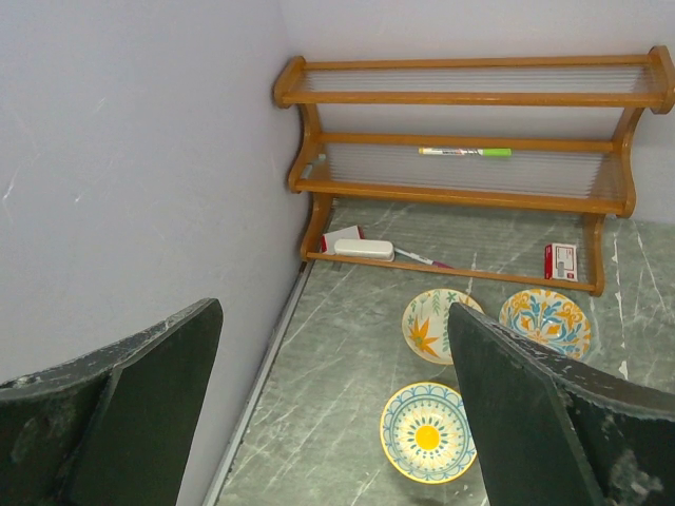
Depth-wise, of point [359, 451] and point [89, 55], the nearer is point [89, 55].
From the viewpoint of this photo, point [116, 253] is fifteen inches away.
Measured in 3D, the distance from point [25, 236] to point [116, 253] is three inches.
